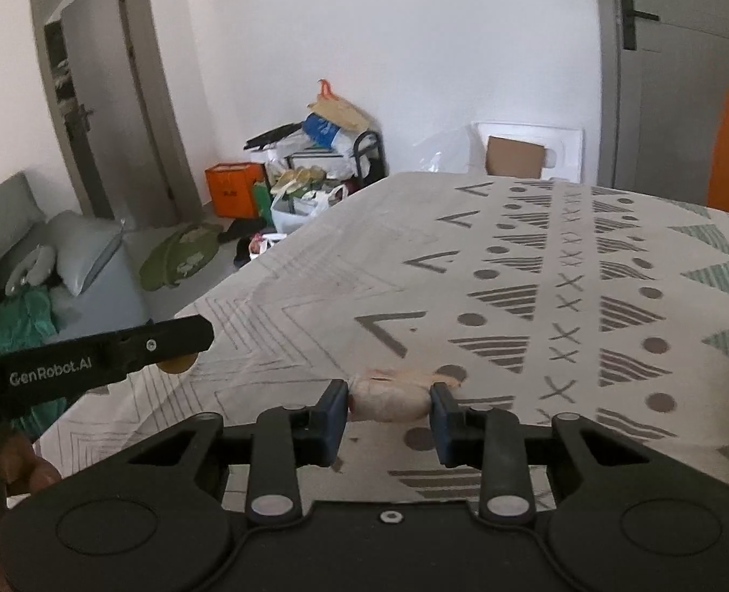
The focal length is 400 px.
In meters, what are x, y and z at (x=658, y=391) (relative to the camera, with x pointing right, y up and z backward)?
(0.167, -0.055, -0.181)

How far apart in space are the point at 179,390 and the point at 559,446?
0.247m

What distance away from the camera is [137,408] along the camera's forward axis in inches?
9.55

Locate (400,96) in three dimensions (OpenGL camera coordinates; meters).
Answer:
(0.151, 0.907, -1.666)

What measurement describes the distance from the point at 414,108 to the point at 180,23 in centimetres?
165.0

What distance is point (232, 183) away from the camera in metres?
2.292

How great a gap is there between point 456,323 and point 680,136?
5.093 ft

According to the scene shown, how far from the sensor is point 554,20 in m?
1.134

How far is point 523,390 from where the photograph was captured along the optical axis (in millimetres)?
208

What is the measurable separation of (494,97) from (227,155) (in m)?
1.749

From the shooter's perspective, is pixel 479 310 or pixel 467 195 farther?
pixel 467 195

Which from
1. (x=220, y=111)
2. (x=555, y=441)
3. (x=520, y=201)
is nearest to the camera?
(x=555, y=441)

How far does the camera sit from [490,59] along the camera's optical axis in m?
1.365

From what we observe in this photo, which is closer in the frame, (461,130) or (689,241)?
(689,241)

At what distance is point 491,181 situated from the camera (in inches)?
18.04

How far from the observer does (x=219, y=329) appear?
30.2cm

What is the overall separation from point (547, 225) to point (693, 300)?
16.0 centimetres

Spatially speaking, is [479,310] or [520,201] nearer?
[479,310]

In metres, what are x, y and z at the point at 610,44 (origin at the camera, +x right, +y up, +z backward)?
(0.892, 0.941, -1.066)

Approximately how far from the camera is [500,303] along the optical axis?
0.882ft

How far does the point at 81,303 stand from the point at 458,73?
1750 millimetres

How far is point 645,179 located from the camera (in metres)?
1.283

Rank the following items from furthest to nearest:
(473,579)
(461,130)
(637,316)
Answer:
(461,130) → (637,316) → (473,579)
